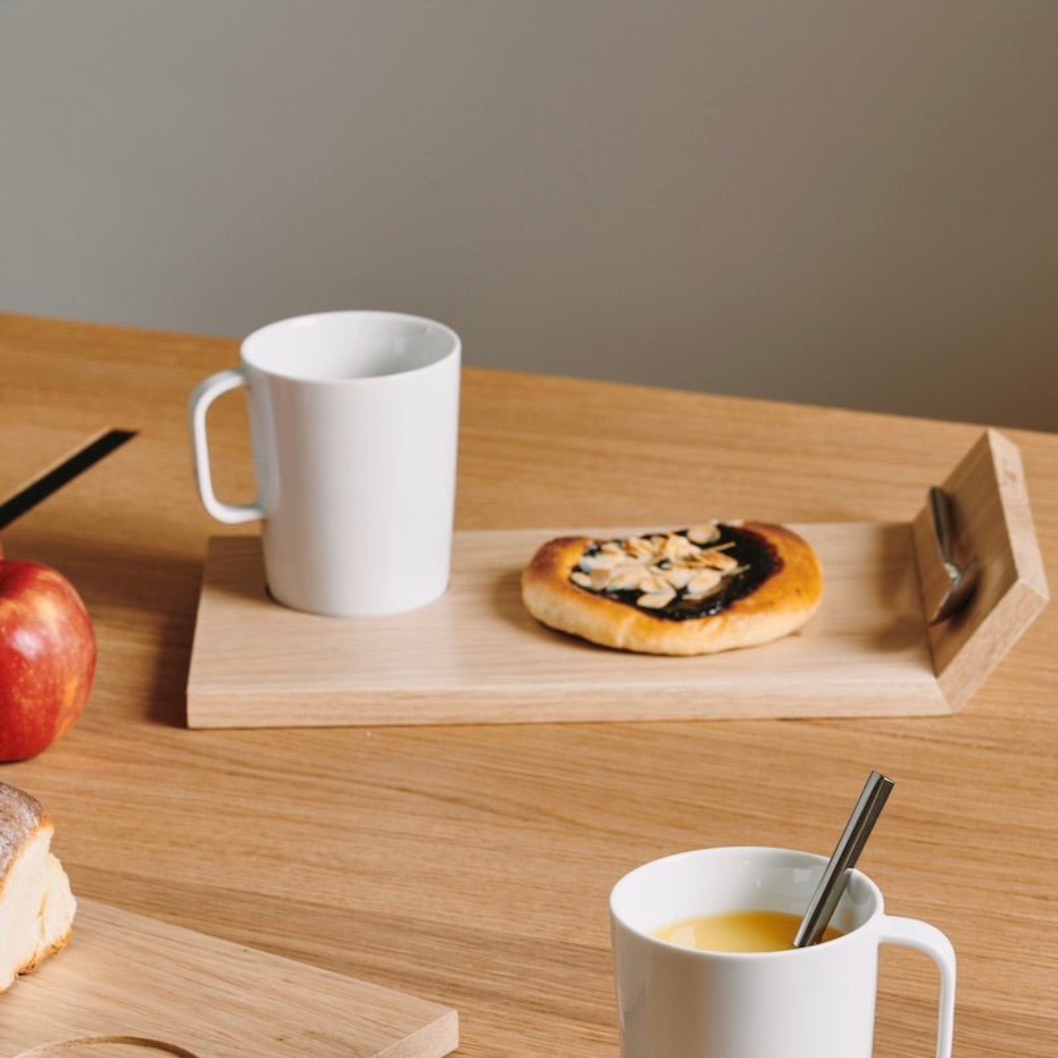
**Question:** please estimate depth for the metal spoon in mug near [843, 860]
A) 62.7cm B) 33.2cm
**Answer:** A)

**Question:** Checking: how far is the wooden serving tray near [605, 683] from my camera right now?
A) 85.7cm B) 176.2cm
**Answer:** A)

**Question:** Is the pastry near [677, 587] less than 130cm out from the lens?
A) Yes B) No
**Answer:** A)

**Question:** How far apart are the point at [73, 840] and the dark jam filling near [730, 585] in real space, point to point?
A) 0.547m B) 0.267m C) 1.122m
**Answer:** B)

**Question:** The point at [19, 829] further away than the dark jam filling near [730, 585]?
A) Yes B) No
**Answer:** B)

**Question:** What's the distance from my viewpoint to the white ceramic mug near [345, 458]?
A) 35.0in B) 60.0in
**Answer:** A)

